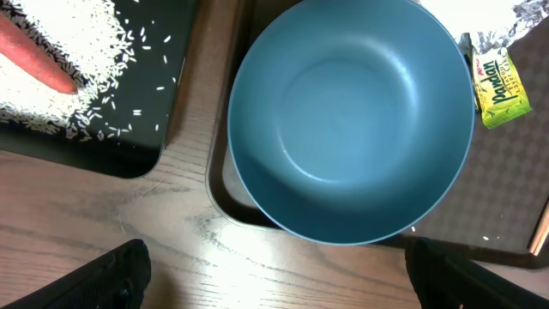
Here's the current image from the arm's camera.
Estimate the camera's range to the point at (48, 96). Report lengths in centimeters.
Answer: ~23.3 cm.
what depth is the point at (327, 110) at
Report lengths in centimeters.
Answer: ~26.0 cm.
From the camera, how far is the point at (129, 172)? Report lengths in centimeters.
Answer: ~24.2 cm.
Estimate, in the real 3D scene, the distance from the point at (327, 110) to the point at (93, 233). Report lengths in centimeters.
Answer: ~25.0 cm.
